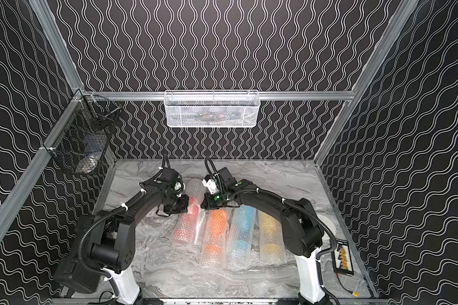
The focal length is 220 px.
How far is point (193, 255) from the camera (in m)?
0.894
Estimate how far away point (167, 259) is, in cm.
88.2
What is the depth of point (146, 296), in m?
0.796
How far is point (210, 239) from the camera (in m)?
0.845
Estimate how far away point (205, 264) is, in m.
0.854
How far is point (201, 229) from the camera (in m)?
0.919
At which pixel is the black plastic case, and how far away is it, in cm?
(75, 274), 66.7 cm
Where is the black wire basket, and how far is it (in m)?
(79, 142), 0.952 m
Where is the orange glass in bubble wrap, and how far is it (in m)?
(214, 253), 0.811 m
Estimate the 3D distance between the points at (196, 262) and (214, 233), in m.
0.142
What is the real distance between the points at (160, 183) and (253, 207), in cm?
30.3
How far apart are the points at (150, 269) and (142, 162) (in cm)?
60.9
